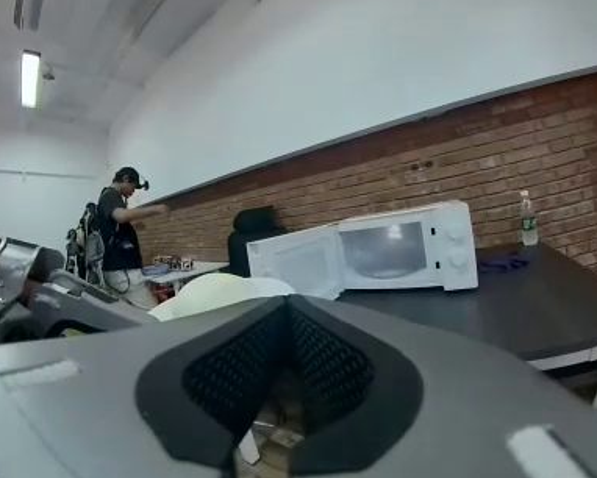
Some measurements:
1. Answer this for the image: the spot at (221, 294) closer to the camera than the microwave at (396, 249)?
yes
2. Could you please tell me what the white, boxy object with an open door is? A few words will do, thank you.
A microwave oven
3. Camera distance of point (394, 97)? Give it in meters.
The camera is 0.94 metres from point (394, 97).
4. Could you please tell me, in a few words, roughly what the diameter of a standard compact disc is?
About 12 centimetres
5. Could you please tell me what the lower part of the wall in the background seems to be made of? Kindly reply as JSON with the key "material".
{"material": "brick"}
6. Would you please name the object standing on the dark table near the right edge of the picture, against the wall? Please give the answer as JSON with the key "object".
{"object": "bottle"}
